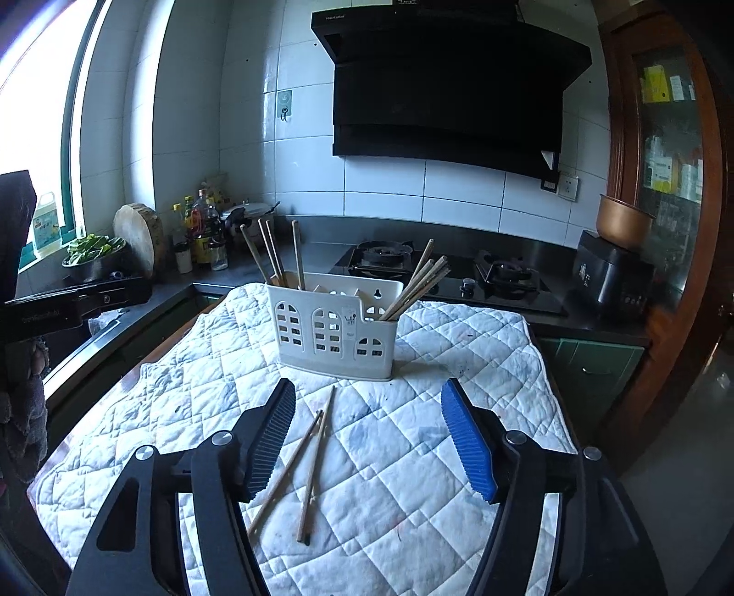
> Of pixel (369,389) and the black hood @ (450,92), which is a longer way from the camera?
the black hood @ (450,92)
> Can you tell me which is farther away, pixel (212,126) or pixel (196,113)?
pixel (212,126)
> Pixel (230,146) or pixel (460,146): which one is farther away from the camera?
pixel (230,146)
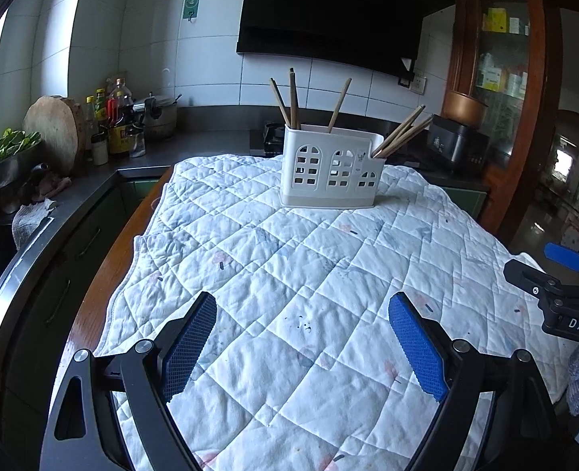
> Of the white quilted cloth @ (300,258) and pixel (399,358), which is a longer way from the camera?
the white quilted cloth @ (300,258)
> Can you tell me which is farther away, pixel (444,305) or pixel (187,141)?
pixel (187,141)
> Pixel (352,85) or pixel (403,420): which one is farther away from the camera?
pixel (352,85)
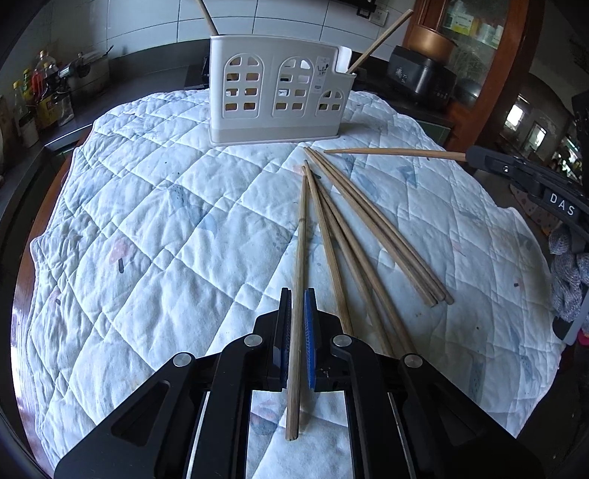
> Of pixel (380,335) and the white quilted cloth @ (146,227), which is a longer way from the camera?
the white quilted cloth @ (146,227)
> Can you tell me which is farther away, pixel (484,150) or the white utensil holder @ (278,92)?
the white utensil holder @ (278,92)
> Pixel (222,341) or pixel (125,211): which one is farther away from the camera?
pixel (125,211)
